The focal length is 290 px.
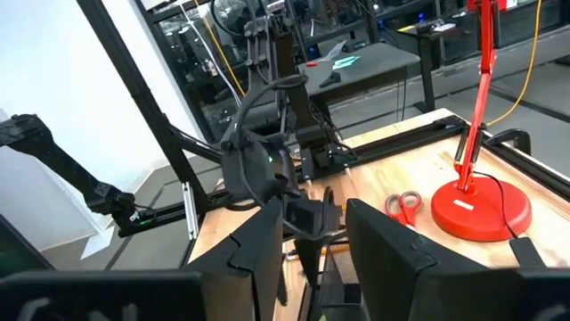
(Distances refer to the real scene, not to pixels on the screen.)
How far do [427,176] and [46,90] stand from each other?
3.173 meters

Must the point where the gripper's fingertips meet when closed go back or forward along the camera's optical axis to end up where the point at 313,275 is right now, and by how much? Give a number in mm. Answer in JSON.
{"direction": "forward", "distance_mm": 331}

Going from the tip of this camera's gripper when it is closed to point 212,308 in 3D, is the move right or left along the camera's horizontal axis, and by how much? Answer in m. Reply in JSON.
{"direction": "left", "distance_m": 0.020}

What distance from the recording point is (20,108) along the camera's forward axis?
236.4 centimetres

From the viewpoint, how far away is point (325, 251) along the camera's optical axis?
0.552 meters

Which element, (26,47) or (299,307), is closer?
(299,307)

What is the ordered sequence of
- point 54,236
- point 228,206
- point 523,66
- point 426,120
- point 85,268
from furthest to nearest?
1. point 523,66
2. point 54,236
3. point 85,268
4. point 426,120
5. point 228,206

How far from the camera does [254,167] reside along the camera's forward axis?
323 millimetres

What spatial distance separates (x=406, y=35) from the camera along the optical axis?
97.11 inches

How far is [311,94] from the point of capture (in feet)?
3.339

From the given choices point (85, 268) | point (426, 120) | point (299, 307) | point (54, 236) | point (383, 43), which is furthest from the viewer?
point (54, 236)

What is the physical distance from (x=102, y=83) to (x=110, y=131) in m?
0.499

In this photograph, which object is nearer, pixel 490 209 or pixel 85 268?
pixel 490 209

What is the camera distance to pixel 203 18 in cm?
335.6

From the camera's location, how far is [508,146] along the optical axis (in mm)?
614

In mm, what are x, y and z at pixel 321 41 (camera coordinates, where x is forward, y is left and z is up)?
(3315, -348, 1376)

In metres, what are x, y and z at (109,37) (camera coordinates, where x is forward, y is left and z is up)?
(0.616, 0.389, 0.267)

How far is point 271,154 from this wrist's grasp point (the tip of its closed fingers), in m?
0.235

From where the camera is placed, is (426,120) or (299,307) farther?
(426,120)

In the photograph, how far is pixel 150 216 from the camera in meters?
0.874

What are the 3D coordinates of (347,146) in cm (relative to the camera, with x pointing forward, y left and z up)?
(81.9, -16.1, 4.1)

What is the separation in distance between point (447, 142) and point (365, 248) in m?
0.753

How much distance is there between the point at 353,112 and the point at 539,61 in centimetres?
198.5

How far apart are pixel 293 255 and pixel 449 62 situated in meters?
3.978

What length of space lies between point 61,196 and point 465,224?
3223 mm

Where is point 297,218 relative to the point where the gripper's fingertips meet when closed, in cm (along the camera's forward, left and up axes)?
(26.3, 0.3, -5.4)

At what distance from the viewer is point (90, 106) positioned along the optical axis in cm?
286.2
